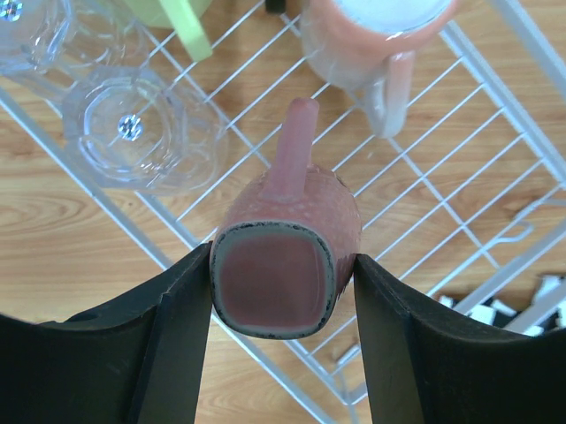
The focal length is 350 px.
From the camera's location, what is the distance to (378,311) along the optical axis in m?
0.11

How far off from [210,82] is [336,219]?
23.3 cm

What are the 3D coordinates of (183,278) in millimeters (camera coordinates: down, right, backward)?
(19, -32, -105)

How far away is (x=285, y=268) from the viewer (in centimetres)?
11.3

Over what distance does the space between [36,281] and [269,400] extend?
0.25 metres

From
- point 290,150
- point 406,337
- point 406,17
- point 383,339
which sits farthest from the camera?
point 406,17

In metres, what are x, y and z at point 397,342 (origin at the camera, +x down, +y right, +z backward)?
(0.033, 0.028, -0.090)

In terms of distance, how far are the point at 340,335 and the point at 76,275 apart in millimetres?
260

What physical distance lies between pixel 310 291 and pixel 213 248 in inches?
1.38

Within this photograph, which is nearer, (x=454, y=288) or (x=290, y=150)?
(x=290, y=150)

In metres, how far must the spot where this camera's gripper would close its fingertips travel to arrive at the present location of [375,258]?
0.20

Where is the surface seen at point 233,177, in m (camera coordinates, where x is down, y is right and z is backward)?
(-0.035, -0.051, -0.316)

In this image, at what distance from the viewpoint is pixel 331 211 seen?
125 mm

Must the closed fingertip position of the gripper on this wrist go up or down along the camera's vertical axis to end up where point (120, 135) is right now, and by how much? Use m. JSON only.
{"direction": "up", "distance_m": 0.060}

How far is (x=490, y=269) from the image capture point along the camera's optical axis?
33.5 centimetres

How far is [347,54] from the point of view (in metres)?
0.20

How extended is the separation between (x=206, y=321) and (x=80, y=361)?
7.8cm

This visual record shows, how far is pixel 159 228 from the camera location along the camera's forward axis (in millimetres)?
320

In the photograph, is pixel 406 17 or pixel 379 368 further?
pixel 406 17

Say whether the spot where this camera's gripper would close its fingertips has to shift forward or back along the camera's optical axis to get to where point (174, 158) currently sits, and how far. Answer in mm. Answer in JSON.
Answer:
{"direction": "forward", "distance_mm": 33}

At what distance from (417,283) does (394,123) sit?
17.7cm

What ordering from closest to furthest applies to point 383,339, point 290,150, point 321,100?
point 383,339 < point 290,150 < point 321,100

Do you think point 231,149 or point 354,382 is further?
point 354,382

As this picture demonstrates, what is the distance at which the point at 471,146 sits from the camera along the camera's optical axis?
0.32 meters

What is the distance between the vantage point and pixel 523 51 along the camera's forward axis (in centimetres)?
31.0

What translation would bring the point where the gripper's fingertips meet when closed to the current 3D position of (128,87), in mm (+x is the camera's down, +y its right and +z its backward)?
(-84, -82, -28)

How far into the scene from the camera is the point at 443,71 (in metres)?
0.31
